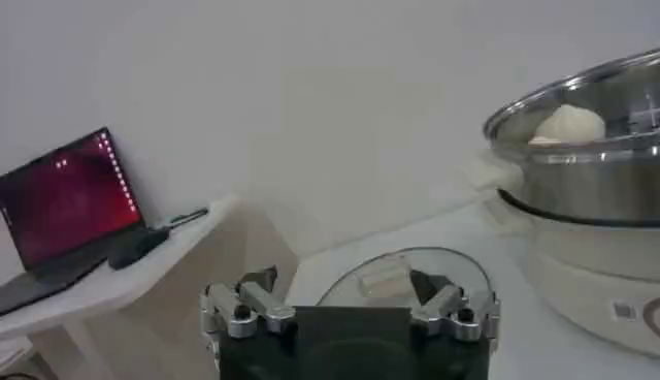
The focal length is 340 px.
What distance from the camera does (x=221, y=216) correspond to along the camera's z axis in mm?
652

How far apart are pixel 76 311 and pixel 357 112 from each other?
56.5 cm

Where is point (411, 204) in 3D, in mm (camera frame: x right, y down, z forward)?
(184, 32, 743)

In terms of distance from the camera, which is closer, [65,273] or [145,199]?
[65,273]

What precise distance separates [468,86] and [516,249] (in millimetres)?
317

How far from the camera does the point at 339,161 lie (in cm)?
73.5

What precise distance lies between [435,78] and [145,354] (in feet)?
3.539

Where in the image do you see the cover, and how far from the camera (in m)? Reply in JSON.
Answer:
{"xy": [396, 277], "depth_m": 0.510}

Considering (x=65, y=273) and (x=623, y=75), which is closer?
(x=623, y=75)

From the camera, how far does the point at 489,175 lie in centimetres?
32.7

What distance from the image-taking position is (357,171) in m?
0.737

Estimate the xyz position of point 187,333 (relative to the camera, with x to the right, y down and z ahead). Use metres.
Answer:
(-0.395, 0.400, 0.950)

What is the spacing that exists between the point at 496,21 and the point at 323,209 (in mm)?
496

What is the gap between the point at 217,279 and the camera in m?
0.882

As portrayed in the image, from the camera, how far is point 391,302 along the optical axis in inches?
20.16

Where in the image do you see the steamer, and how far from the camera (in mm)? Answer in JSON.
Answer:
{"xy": [588, 176], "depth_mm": 256}

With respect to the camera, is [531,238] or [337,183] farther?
[337,183]

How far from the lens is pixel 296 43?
67.2 cm

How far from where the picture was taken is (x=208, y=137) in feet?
2.489
